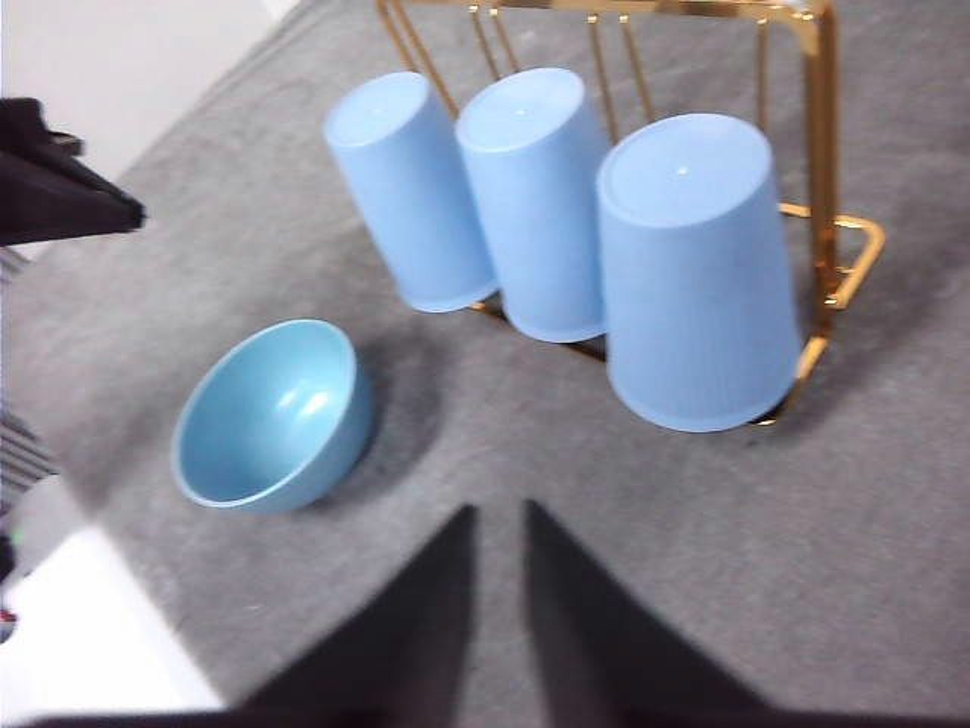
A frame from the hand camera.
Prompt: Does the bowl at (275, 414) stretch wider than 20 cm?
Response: No

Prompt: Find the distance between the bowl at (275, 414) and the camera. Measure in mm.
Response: Roughly 438 mm

